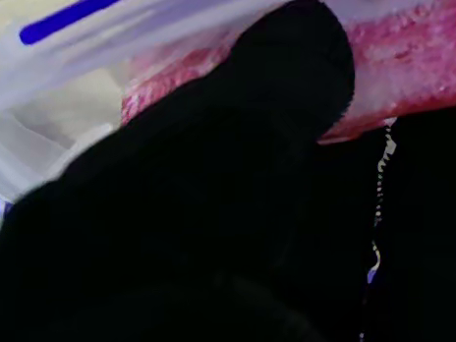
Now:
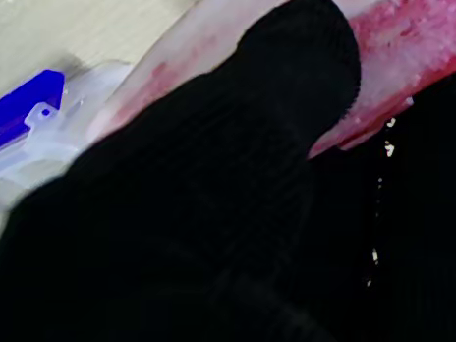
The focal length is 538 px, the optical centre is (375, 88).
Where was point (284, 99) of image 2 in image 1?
on the gripper
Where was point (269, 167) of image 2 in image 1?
on the gripper
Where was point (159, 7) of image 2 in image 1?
out of view
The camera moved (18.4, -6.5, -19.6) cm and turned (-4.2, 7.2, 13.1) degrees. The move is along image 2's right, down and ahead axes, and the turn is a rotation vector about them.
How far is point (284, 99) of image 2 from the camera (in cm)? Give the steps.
In image 1: it moves with the camera, so can't triangulate
Depth: about 7.3 cm
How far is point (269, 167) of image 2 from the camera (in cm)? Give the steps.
In image 1: it moves with the camera, so can't triangulate
Depth: about 6.7 cm
